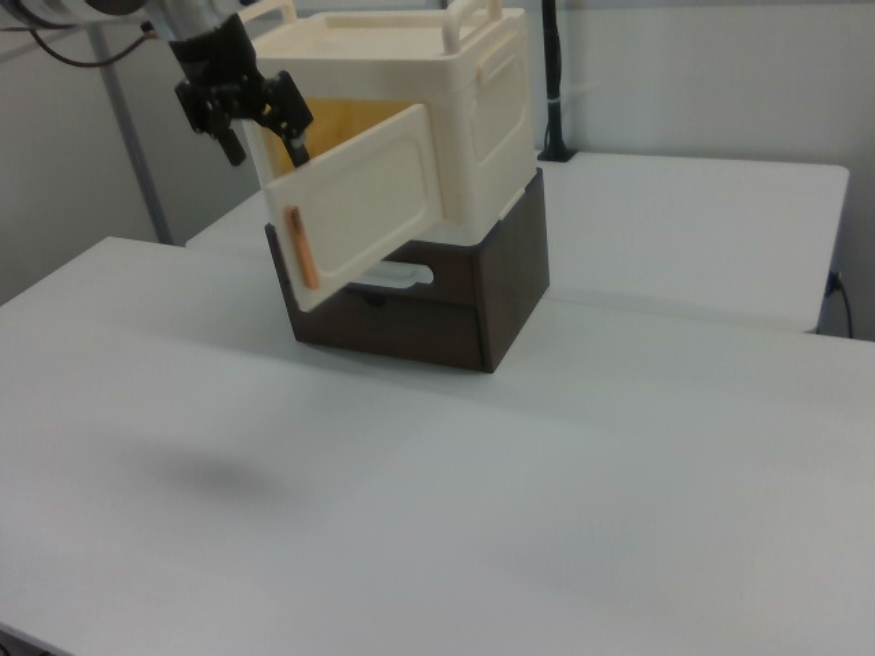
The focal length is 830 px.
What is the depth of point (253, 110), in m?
0.858
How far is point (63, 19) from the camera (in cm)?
71.0
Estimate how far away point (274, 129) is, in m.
0.871
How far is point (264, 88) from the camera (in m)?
0.844
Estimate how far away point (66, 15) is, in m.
0.700
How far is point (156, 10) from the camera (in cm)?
77.1
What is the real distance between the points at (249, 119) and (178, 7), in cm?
14.1
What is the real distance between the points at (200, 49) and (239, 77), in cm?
4.6
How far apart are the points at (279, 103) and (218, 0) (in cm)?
11.1
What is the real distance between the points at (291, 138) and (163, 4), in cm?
17.9
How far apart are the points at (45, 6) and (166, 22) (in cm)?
11.4
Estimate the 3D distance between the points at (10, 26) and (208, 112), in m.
0.231
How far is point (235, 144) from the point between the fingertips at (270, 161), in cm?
4.8
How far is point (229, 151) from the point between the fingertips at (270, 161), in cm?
4.8
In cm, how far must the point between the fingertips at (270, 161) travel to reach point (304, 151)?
5.6
